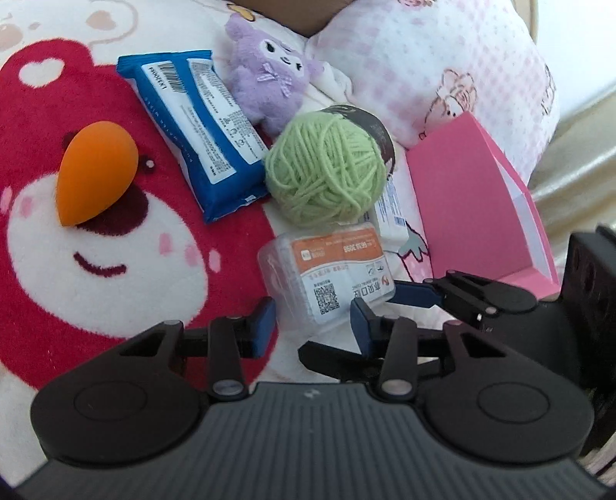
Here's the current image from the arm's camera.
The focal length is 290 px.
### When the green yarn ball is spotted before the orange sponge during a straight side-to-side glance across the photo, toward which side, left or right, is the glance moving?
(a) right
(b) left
b

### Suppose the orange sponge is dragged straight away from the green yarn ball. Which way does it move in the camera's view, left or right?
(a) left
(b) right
a

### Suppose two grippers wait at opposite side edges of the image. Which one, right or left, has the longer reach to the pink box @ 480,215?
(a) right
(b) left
b

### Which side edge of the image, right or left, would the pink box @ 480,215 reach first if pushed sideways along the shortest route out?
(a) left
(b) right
b

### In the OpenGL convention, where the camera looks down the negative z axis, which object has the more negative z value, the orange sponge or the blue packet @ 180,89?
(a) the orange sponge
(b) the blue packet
b

